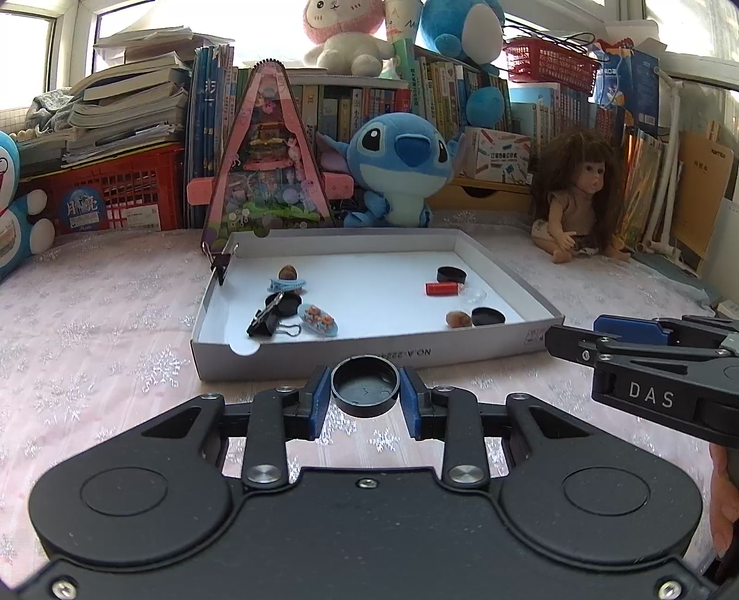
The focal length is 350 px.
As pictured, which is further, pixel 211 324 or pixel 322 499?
pixel 211 324

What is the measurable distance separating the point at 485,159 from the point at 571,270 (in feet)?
0.802

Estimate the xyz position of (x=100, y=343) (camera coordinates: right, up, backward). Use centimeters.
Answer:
(-23.2, -4.6, -23.1)

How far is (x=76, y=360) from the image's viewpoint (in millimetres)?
207

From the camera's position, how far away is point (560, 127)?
1.849 ft

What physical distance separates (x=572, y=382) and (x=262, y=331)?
0.850 feet

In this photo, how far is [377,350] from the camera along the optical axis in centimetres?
23.1

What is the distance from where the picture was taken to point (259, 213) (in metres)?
0.420

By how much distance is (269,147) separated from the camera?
39.0 cm

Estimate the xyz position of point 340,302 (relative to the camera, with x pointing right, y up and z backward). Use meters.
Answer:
(-0.026, -0.011, -0.329)

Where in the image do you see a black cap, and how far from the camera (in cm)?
(364, 383), 15.0 cm

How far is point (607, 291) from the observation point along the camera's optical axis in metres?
0.403

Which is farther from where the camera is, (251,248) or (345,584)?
(251,248)

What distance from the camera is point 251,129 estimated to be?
37.0 centimetres

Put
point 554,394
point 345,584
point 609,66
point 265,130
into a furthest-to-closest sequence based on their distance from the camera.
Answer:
point 609,66 → point 265,130 → point 554,394 → point 345,584

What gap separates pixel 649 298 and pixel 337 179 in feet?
1.640

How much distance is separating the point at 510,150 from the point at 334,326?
49.1cm

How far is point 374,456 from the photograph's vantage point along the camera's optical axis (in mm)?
182
